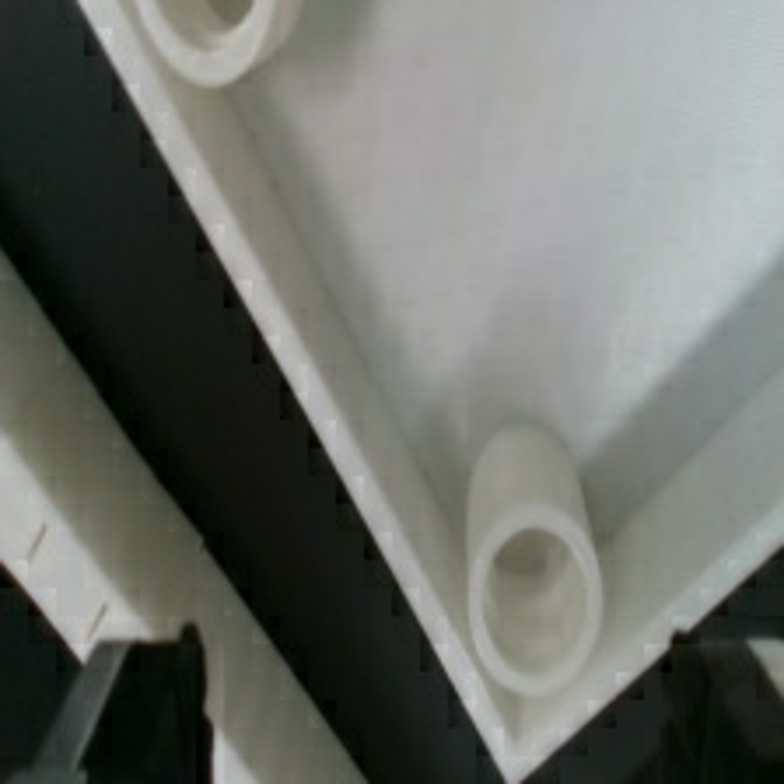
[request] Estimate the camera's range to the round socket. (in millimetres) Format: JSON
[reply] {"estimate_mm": 164}
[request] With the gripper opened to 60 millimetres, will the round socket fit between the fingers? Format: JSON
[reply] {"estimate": true}
